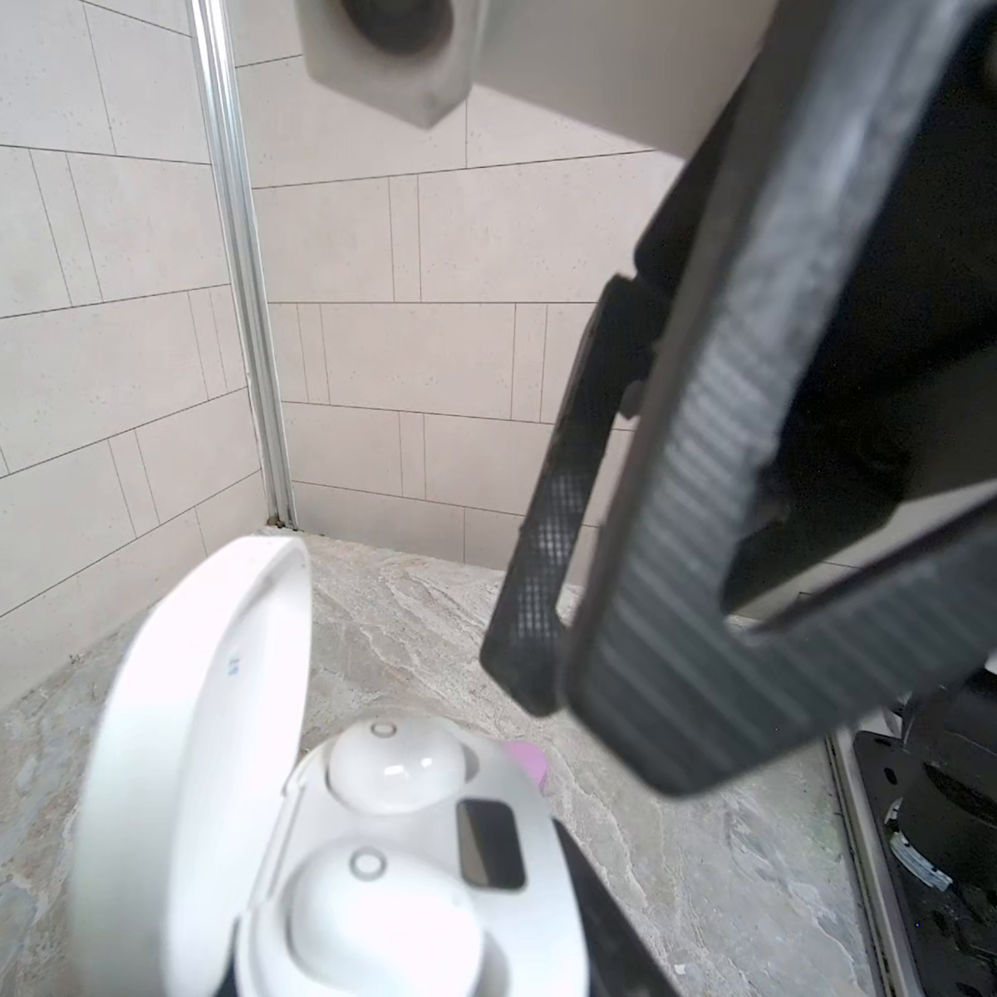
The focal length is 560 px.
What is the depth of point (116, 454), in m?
0.651
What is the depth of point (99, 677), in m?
0.592
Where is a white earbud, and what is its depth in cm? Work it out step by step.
Pixel: (385, 932)
Edges: (288, 910), (481, 929)
Span in pixels = sqrt((481 - 288)**2 + (929 - 910)**2) = 194 px
True span ~ 2.2 cm
Distance from the camera = focal length * true span / span in pixels = 560 * 2.2 / 194 = 6.4 cm
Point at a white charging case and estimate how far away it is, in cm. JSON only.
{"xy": [231, 915], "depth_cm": 6.8}
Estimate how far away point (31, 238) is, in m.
0.533
